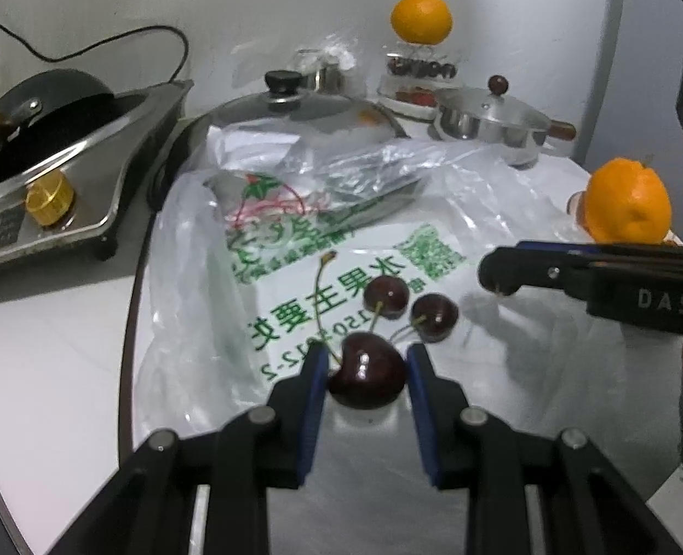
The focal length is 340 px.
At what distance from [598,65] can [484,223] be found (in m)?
0.836

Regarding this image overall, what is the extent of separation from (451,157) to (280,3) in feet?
1.546

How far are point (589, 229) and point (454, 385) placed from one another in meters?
0.260

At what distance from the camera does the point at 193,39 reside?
43.7 centimetres

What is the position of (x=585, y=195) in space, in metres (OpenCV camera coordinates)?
(0.229, -0.077, 0.249)

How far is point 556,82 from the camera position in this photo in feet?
1.960

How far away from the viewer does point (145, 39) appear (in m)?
0.406

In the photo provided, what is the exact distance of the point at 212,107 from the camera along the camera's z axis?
0.537m

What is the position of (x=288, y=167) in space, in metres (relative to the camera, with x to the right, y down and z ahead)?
(-0.037, -0.076, 0.222)

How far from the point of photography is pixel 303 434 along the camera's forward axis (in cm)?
7.6

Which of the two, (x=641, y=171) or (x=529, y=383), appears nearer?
(x=529, y=383)

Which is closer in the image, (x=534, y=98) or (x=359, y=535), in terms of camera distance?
(x=359, y=535)

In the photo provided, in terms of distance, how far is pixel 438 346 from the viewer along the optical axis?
0.192 meters

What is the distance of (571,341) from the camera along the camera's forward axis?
0.187 meters

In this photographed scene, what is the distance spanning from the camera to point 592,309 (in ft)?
0.283

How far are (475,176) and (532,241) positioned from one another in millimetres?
88

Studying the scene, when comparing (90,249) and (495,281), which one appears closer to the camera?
(495,281)
